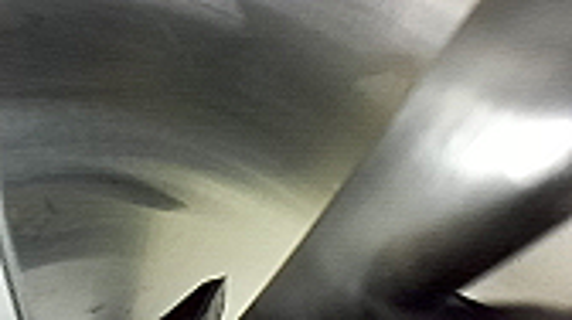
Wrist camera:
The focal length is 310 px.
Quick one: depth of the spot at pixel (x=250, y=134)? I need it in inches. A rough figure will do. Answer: 5 inches
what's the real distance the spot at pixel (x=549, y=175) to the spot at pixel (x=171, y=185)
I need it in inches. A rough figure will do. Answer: 5 inches
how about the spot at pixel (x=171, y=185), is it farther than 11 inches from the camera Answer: No
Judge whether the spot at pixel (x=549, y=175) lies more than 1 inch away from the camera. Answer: Yes
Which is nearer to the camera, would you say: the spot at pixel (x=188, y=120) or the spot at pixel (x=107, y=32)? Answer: The spot at pixel (x=107, y=32)
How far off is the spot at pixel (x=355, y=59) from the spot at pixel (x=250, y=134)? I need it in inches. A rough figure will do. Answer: 2 inches
